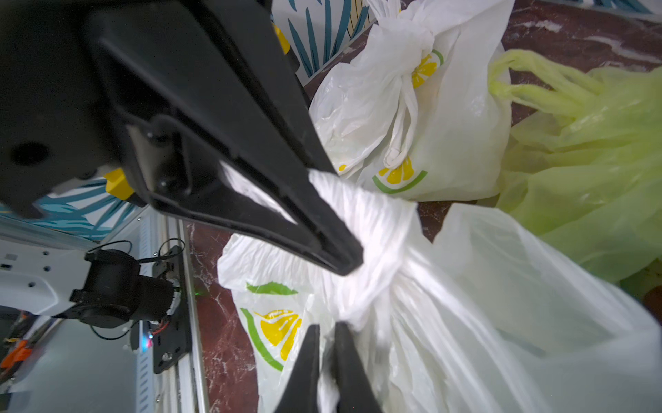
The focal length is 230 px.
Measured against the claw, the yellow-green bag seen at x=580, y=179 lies right.
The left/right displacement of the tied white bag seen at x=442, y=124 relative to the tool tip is 110 mm to the right.
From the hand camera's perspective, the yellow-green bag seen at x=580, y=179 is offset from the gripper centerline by 39 mm up.
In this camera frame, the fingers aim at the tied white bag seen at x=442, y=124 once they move up.
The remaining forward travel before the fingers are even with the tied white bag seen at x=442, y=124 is 169 mm.
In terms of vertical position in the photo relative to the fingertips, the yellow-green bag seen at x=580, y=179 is further up.
